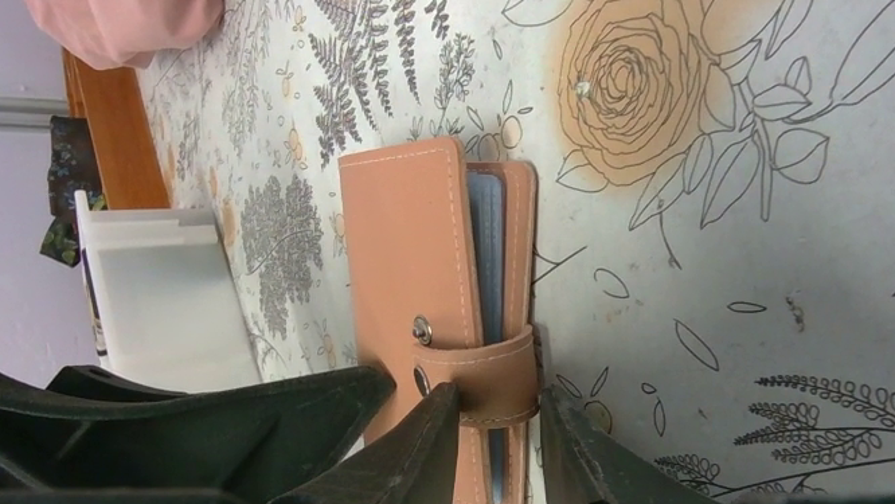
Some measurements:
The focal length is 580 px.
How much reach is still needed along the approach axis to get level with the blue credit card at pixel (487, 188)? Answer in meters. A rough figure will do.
Looks like 0.04 m.
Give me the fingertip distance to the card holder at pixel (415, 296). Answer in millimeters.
roughly 40 mm
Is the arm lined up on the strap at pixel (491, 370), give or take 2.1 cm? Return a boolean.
True
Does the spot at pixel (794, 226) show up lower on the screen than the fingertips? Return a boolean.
False.
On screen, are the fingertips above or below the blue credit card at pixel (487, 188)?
In the photo, the fingertips are below the blue credit card at pixel (487, 188).
